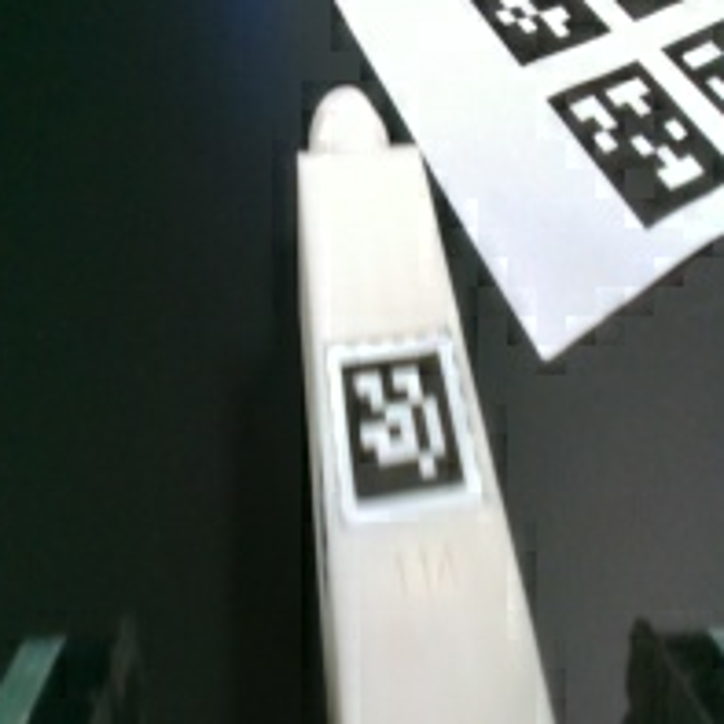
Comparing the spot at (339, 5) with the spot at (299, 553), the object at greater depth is the spot at (339, 5).
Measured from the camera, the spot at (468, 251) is 179 mm away.
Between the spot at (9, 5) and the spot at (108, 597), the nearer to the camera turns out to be the spot at (108, 597).
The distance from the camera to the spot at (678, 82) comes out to 226 mm.
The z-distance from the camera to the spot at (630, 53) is 233 mm.
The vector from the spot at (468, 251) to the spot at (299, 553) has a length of 79 mm.
